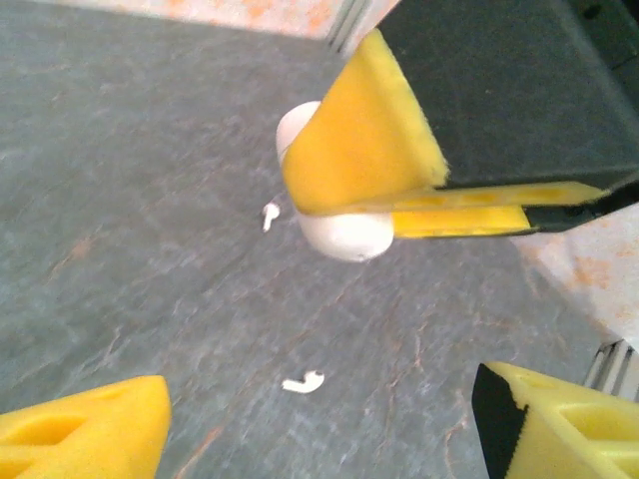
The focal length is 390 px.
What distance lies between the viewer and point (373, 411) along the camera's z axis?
32.4cm

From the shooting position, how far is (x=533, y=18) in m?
0.07

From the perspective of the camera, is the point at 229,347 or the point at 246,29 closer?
the point at 229,347

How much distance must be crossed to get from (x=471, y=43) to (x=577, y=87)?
0.066ft

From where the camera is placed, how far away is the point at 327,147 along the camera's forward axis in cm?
8.8

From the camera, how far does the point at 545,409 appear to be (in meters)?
0.07

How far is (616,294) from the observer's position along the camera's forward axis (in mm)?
581

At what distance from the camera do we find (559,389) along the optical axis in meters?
0.07

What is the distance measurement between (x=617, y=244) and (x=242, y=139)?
0.55 metres

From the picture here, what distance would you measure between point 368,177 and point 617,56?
5.0 centimetres

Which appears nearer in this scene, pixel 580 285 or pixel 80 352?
pixel 80 352

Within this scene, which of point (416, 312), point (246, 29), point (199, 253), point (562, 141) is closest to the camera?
point (562, 141)

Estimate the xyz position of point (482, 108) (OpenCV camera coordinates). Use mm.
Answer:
(31, -24, 72)

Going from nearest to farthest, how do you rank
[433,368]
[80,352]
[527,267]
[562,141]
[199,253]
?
1. [562,141]
2. [80,352]
3. [199,253]
4. [433,368]
5. [527,267]

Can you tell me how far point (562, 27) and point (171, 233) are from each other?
32.0 cm

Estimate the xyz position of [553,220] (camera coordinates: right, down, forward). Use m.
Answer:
(0.076, -0.006, 0.124)

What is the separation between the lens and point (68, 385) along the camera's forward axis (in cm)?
24.0

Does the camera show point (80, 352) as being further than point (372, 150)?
Yes

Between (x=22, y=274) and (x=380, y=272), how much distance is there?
1.048ft

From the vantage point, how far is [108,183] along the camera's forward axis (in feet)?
1.12

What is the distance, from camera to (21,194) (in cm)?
30.0

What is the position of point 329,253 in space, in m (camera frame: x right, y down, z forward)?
(0.004, 0.004, 0.107)
